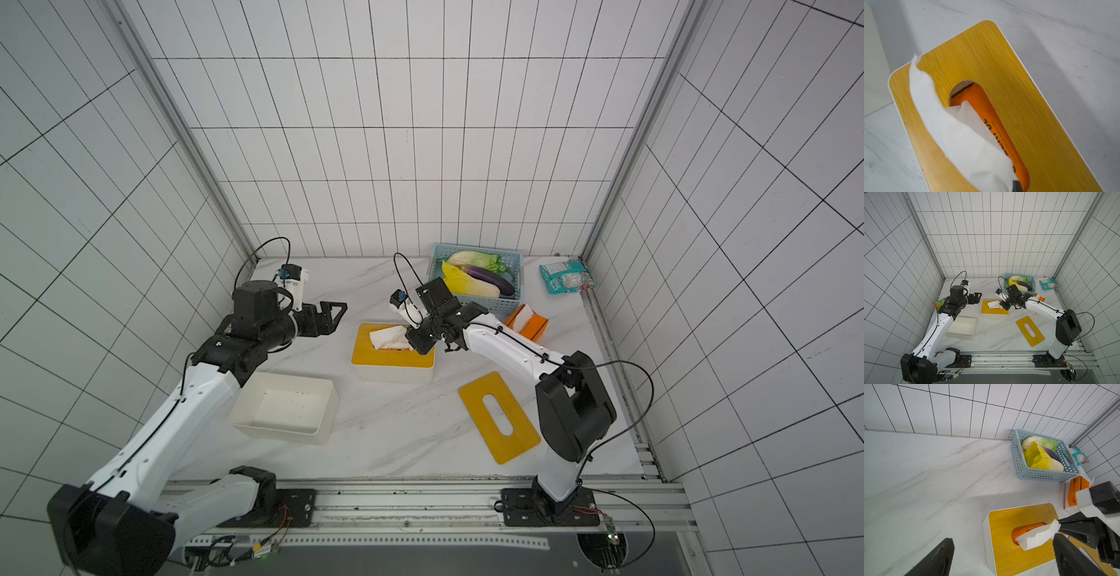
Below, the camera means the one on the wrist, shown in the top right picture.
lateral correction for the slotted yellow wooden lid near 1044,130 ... right
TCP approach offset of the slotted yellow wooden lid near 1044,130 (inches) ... 2.0
